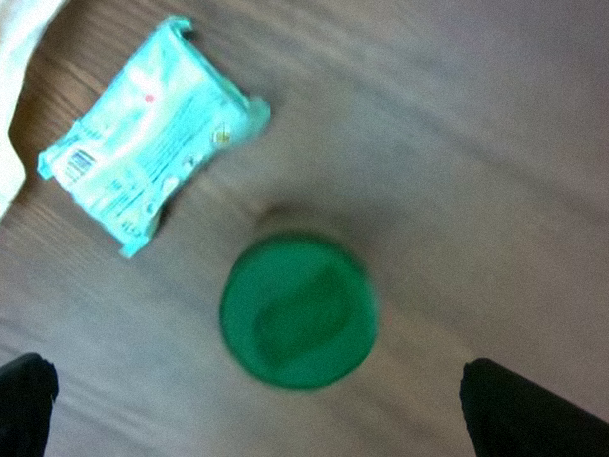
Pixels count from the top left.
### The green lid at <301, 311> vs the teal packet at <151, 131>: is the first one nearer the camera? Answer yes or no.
Yes.

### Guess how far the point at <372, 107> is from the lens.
23 cm.

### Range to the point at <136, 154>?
About 21 cm from the camera.

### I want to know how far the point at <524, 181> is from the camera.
About 24 cm from the camera.

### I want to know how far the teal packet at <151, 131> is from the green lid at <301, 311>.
I'd say 12 cm.

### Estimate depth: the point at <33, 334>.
Estimated at 26 cm.

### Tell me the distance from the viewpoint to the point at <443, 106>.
Roughly 23 cm from the viewpoint.

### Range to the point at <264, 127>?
23 cm, roughly.

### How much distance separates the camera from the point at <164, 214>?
The depth is 24 cm.

